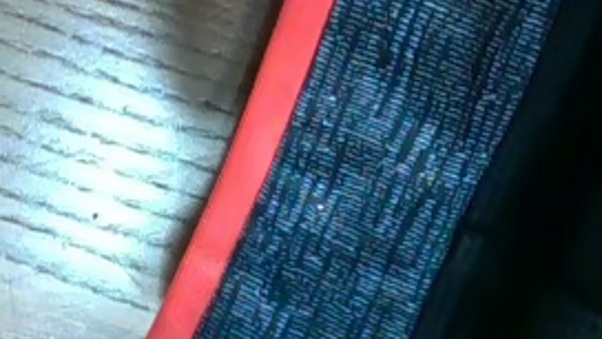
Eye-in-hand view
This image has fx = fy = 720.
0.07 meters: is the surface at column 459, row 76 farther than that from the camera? Yes
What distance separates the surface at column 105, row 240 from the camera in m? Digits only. 0.162
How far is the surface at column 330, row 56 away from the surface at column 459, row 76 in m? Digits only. 0.027
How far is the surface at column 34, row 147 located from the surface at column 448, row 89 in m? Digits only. 0.088
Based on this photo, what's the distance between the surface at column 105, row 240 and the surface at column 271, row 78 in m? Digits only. 0.054
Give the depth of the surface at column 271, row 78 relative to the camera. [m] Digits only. 0.146
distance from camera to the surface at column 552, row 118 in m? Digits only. 0.160
